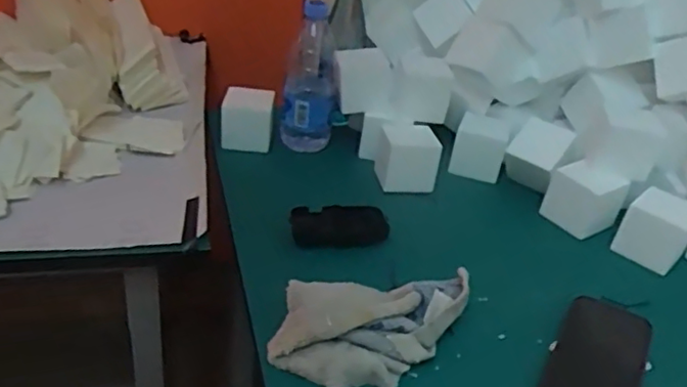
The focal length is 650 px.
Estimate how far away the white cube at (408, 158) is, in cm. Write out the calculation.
Endpoints: (408, 123), (408, 193)
True span ~ 9.0 cm
Span in pixels = 193 - 123 = 70 px
Distance from the camera = focal length * true span / span in pixels = 650 * 9.0 / 70 = 83.6 cm
